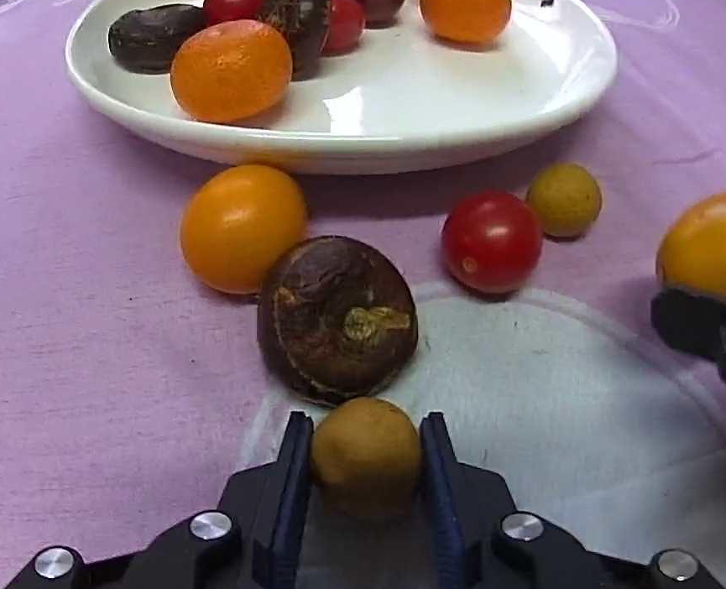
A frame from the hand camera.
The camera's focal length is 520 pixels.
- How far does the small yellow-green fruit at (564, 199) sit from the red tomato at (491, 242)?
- 4 cm.
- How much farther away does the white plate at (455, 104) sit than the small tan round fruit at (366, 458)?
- 10 cm.
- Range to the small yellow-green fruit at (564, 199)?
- 16 cm.
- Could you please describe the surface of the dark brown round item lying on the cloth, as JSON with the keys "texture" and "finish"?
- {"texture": "uneven, with ridges", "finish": "slightly shiny"}
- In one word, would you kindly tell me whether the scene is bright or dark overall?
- Bright
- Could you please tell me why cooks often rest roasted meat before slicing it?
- To help it keep its juices
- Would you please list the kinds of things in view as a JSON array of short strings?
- ["white plate", "orange fruits", "red round fruits", "dark brown round items", "small yellowish-brown round fruits", "purple and pale cloth", "black gripper"]
